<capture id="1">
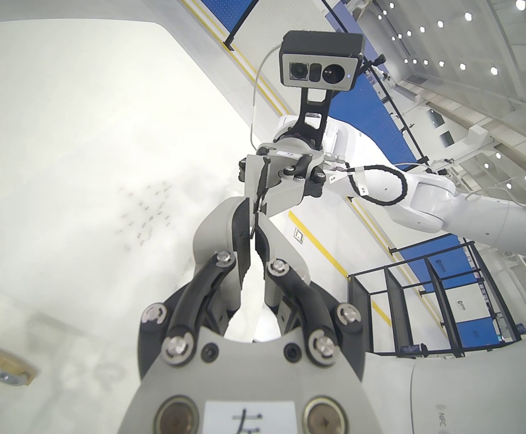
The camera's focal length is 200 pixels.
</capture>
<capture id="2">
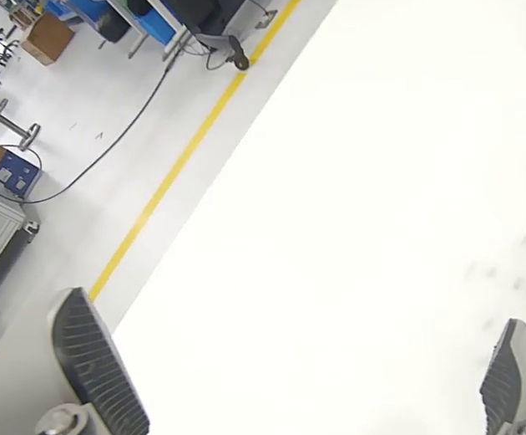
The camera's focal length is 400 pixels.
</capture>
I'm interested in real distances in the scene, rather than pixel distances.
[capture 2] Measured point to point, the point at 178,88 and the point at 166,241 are 1.21 m apart.
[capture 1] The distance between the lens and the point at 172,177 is 0.32 m.
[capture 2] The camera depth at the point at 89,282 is 2.13 m.
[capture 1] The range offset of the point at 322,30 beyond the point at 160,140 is 1.77 m.
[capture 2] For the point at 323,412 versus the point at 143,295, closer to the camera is the point at 323,412.
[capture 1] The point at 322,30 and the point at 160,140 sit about 2.82 m from each other.
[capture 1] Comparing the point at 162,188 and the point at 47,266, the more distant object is the point at 162,188.
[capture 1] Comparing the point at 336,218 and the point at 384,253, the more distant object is the point at 384,253.
